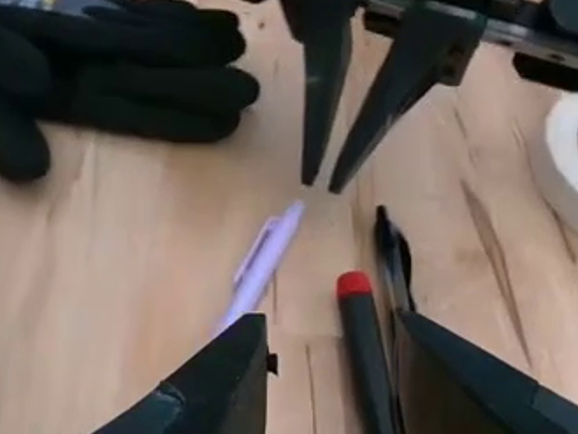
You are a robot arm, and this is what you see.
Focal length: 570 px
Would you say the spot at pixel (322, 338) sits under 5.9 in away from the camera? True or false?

False

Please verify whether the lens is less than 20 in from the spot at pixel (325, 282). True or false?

True

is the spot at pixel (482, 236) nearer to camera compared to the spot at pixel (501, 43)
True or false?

False

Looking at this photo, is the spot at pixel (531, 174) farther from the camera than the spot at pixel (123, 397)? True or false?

True

